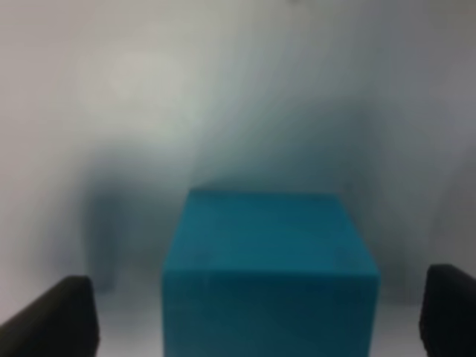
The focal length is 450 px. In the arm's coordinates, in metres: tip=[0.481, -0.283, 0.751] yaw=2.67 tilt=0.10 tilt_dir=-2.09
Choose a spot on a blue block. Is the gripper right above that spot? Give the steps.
Blue block: pixel (269, 272)
Spot straight below the gripper: (253, 296)
Error right in the picture: about 0.003 m
Error up in the picture: about 0.019 m
Picture right, in the arm's axes = (cos(yaw), sin(yaw)) = (cos(2.67), sin(2.67)) = (-0.891, 0.454)
Picture up, in the arm's axes = (-sin(yaw), cos(yaw)) = (-0.454, -0.891)
Move = error right * picture right + error up * picture up = 0.003 * (-0.891, 0.454) + 0.019 * (-0.454, -0.891) = (-0.011, -0.016) m
Goal = tip + move = (0.481, -0.283) + (-0.011, -0.016) = (0.470, -0.299) m
Length of the move = sqrt((-0.011)^2 + (-0.016)^2) = 0.019 m
Lined up (within 0.02 m)? 0.019 < 0.02, so yes
